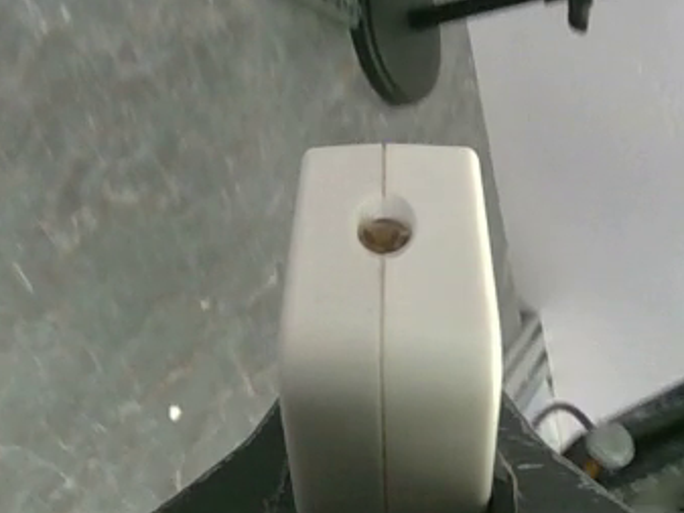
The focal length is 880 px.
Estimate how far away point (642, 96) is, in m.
0.761
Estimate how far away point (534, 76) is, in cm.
79.0
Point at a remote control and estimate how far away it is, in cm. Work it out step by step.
Location: (386, 288)
Endpoints: (287, 449), (496, 449)
Size in the image = 496 − 287 = 209 px
Actual size ≈ 2.0 cm
Depth = focal length × actual size / size in the image = 880 × 2.0 / 209 = 8.4 cm
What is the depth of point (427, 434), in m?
0.082
